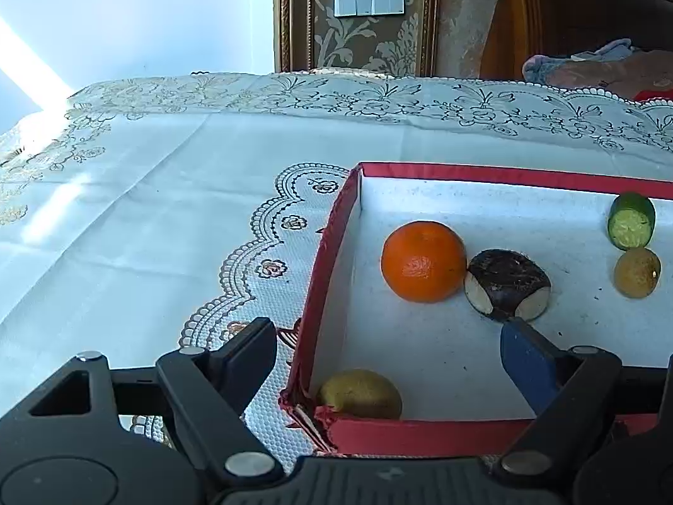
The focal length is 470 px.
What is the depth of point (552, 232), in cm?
30.1
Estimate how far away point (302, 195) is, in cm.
33.7
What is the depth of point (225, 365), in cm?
10.0
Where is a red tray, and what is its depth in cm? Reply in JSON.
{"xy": [326, 272], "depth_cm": 22.1}
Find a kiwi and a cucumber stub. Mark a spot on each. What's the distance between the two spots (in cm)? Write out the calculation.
Kiwi: pixel (360, 395), depth ≈ 15.6 cm
Cucumber stub: pixel (631, 222), depth ≈ 27.6 cm
Difference across the image ≈ 17.6 cm
Depth difference = 27.6 − 15.6 = 12.0 cm
Distance = √(difference across the image² + depth difference²) = √(17.6² + 12.0²) = 21.3 cm
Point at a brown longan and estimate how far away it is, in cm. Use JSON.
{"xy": [638, 273], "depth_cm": 23.3}
